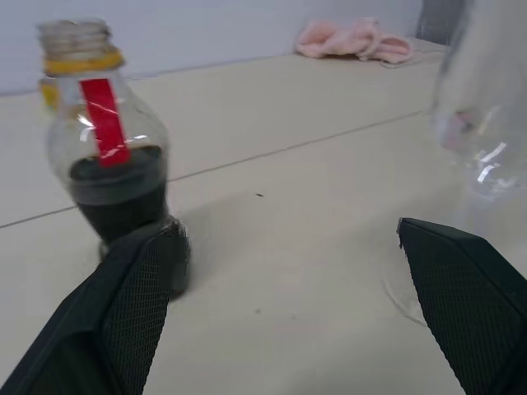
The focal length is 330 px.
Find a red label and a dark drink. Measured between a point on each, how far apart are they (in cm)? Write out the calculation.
Red label: at (114, 152), depth ≈ 15.3 cm
Dark drink: at (119, 197), depth ≈ 16.1 cm
Offset across the image ≈ 2.1 cm
Depth offset = 16.1 - 15.3 = 0.8 cm
Total distance = sqrt(offset across the image^2 + depth offset^2) = sqrt(2.1^2 + 0.8^2) = 2.2 cm
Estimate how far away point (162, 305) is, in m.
0.087
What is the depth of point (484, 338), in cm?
6.5
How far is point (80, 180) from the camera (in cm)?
15.4
